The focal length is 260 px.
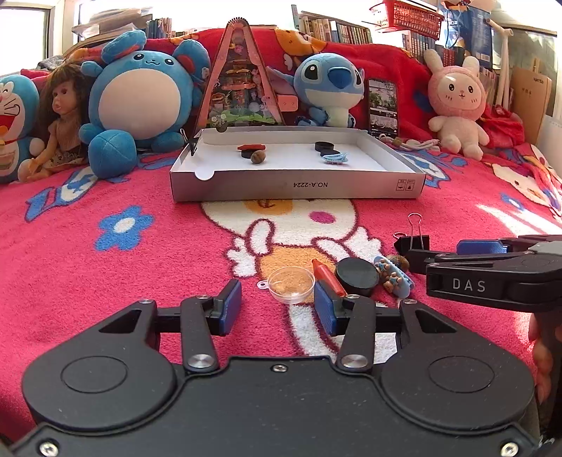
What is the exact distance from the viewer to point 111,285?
16.4 centimetres

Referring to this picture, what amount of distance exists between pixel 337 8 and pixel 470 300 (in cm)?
76.4

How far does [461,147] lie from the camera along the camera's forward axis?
0.52m

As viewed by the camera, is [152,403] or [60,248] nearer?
[152,403]

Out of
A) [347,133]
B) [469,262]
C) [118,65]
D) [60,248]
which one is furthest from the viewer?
[347,133]

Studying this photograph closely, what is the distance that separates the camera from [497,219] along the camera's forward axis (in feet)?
0.88

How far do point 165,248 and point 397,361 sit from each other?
0.20 metres

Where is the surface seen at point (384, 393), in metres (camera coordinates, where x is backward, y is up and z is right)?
(-0.046, -0.039, 0.024)

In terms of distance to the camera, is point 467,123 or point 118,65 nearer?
point 118,65

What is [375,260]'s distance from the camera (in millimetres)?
190

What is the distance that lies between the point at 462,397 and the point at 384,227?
0.734ft

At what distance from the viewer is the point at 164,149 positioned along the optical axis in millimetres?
428

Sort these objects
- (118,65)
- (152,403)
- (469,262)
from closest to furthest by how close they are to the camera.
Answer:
1. (152,403)
2. (469,262)
3. (118,65)

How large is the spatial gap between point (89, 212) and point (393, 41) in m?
0.77

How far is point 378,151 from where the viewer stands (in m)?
0.40

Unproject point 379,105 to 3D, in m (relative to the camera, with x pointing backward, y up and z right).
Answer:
(-0.552, 0.276, 0.241)

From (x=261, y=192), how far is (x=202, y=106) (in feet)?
0.89

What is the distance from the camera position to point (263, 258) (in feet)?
0.67

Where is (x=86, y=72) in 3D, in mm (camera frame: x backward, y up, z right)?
(-312, 263, -342)

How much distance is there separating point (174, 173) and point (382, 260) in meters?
0.21

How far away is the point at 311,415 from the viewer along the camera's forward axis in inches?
1.67

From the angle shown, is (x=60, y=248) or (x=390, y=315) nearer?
(x=390, y=315)

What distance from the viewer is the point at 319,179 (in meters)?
0.27
